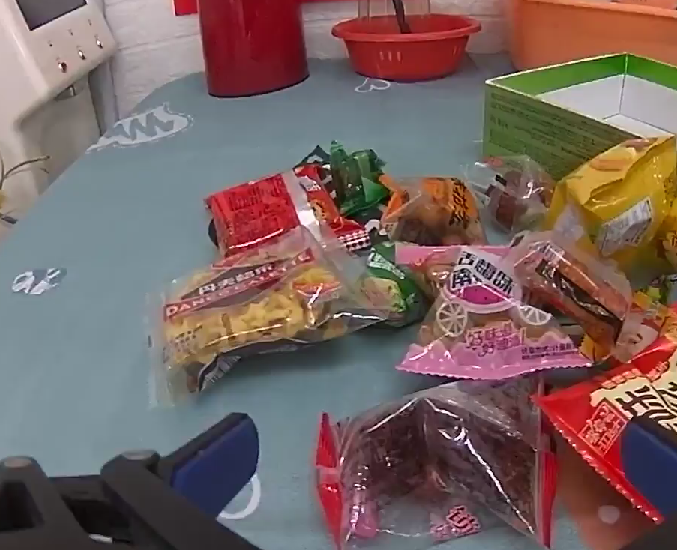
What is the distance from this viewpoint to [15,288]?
35.8 cm

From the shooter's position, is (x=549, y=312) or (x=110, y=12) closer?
(x=549, y=312)

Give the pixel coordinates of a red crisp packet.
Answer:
(674, 414)

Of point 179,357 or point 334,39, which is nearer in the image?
point 179,357

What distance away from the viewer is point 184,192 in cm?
44.6

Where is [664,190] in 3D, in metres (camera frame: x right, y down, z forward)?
(0.153, -0.042, 0.230)

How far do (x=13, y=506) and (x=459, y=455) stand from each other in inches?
5.51

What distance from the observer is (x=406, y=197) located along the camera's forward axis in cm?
30.3

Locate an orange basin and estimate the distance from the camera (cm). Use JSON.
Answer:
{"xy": [629, 27], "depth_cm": 46.9}

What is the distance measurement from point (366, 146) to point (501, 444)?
34.7cm

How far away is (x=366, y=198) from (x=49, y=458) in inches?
10.03

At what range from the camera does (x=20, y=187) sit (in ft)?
2.08

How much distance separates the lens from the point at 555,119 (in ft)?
1.12

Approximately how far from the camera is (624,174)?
217 millimetres

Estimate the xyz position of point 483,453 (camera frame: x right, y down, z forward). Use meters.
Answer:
(0.047, 0.060, 0.176)

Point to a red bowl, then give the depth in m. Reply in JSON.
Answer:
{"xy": [404, 39], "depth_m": 0.581}

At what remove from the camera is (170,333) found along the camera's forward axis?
24.9cm

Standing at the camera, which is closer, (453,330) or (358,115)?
(453,330)

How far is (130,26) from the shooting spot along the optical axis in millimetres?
747

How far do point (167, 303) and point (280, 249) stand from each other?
6.5 centimetres
